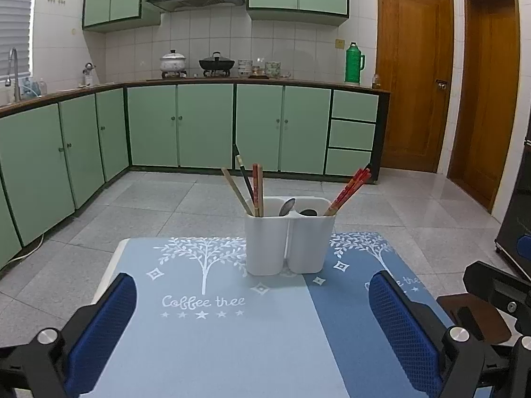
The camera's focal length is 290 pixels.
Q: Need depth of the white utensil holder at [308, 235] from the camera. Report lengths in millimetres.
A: ~463 mm.
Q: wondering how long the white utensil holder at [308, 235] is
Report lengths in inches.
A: ~5.4 in.
